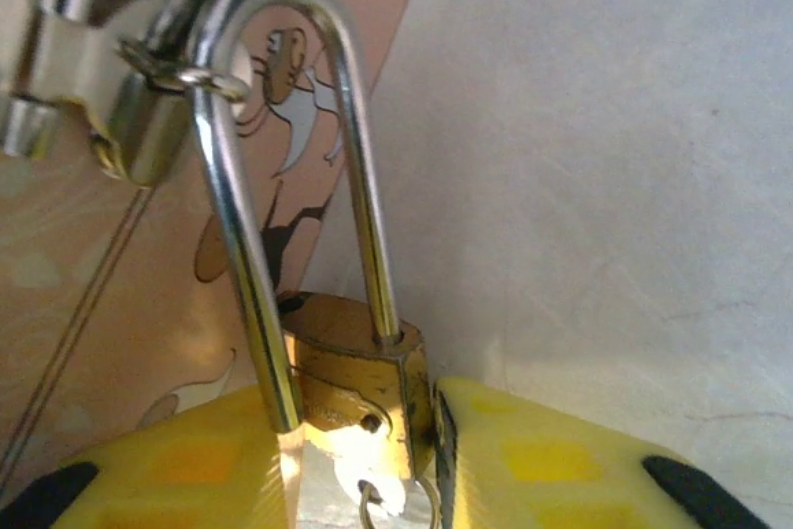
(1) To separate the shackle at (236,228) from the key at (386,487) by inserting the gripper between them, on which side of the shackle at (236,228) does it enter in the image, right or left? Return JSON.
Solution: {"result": "right"}
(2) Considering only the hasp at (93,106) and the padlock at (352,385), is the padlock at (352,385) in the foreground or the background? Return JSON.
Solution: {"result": "the background"}
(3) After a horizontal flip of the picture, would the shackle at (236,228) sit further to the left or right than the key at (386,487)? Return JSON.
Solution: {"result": "right"}
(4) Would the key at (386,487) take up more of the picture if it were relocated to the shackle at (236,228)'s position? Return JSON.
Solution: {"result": "yes"}
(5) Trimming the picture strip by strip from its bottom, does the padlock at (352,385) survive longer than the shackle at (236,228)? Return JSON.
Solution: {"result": "no"}
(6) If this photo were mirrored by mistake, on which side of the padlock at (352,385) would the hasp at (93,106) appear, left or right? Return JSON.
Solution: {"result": "right"}
